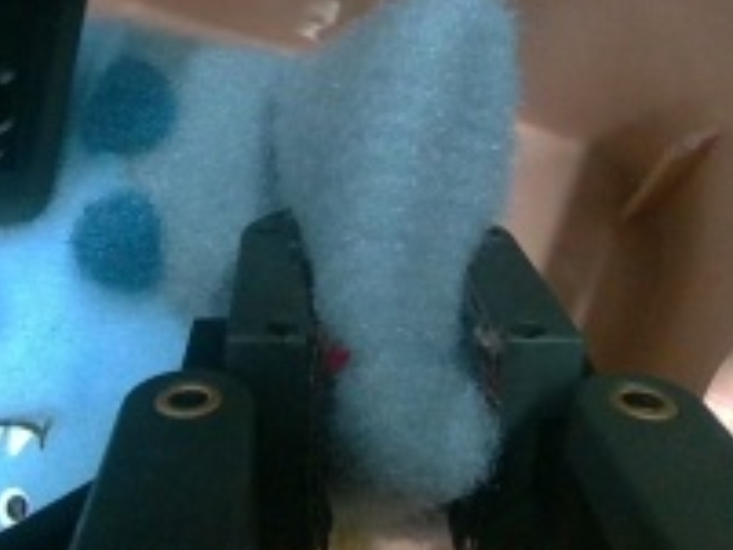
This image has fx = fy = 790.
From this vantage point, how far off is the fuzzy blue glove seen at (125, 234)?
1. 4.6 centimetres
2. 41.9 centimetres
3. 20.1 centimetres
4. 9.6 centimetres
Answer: 4
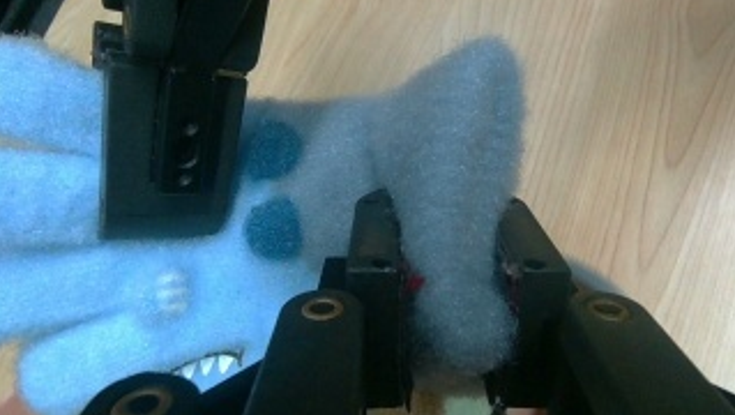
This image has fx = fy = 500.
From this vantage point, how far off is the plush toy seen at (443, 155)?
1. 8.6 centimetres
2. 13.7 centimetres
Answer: 1
